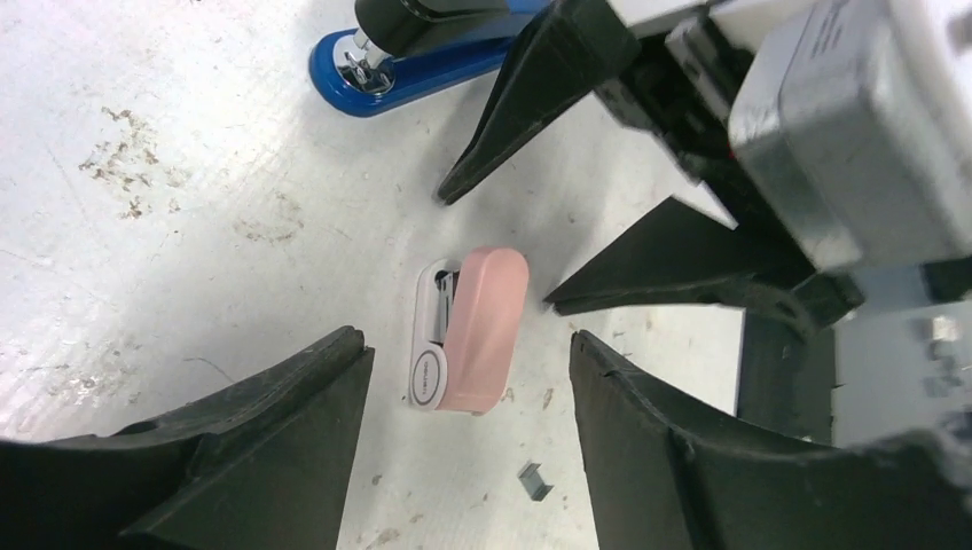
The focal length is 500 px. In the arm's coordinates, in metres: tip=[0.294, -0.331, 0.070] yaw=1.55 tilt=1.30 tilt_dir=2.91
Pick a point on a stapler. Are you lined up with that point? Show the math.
Stapler: at (470, 300)
Going straight down, the gripper lands at: (380, 364)
Error right in the image: about 0.014 m
Error up in the image: about 0.019 m
Image right, in the arm's axes = (cos(yaw), sin(yaw)) = (cos(1.55), sin(1.55)) = (0.021, 1.000)
Image up, in the arm's axes = (-sin(yaw), cos(yaw)) = (-1.000, 0.021)
Move = error right * image right + error up * image up = 0.014 * (0.021, 1.000) + 0.019 * (-1.000, 0.021) = (-0.019, 0.014) m
Target = tip + move = (0.294, -0.331) + (-0.019, 0.014) = (0.275, -0.317) m
Length of the move = sqrt((-0.019)^2 + 0.014^2) = 0.024 m
Lined up (within 0.02 m)? 0.024 >= 0.02, so no
